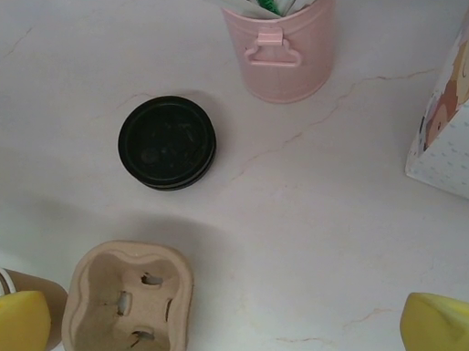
Q1. fingertips to the black lid @ (168, 137) under 68 cm?
A1. yes

Q2. Looking at the image, how far left or right of the fingertips is the cartoon-print paper bag @ (462, 151), in centimetres?
A2. right 15.4 cm

Q3. Forward gap along the approach axis between gripper tips and the cartoon-print paper bag @ (462, 151), in centimetres?
A3. 14.8 cm

